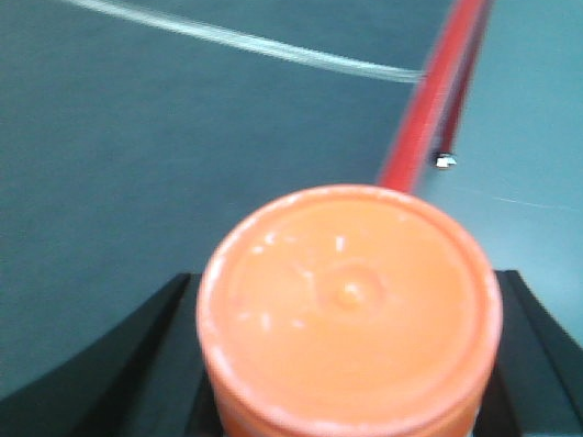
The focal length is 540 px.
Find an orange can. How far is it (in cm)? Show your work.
Position in the image: (349, 310)
Endpoints: (198, 312), (501, 312)
Span in the image = 501 - 198 = 303 px
True span ≈ 4.9 cm
Depth = focal length · true span / span in the image = 540 · 4.9 / 303 = 8.7 cm
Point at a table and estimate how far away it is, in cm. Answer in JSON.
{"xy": [166, 133], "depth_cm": 60.2}
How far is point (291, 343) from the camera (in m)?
0.085
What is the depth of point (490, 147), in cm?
175.9
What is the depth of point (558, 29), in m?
2.208
